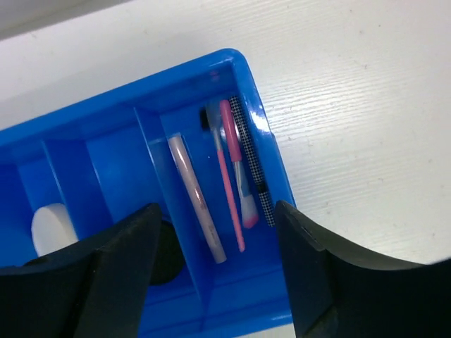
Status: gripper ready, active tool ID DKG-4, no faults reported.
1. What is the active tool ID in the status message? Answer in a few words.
DKG-4
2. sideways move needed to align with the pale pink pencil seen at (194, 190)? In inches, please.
1.0 inches to the left.
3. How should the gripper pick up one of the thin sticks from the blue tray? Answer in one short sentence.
Pinch it gently across its narrow width and lift it straight up.
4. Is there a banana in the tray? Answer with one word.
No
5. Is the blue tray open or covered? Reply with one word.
Open
